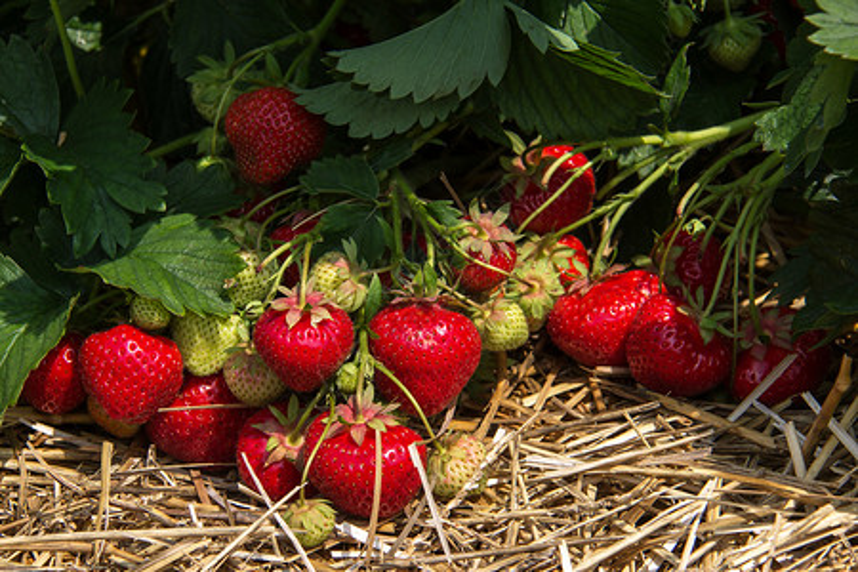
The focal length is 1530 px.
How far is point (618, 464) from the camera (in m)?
0.512
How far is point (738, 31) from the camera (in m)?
0.564
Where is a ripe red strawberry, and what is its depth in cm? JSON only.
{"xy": [359, 458], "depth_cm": 48.0}
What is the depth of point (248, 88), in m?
0.550
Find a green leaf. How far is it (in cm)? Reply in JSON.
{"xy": [98, 172], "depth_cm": 51.8}
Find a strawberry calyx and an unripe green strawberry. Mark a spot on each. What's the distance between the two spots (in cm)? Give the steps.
Strawberry calyx: at (363, 416), depth ~ 48.6 cm
Unripe green strawberry: at (206, 340), depth ~ 51.6 cm
Offset across the image ~ 5.9 cm
Depth offset = 51.6 - 48.6 = 3.0 cm
Distance = sqrt(offset across the image**2 + depth offset**2) = sqrt(5.9**2 + 3.0**2) = 6.6 cm
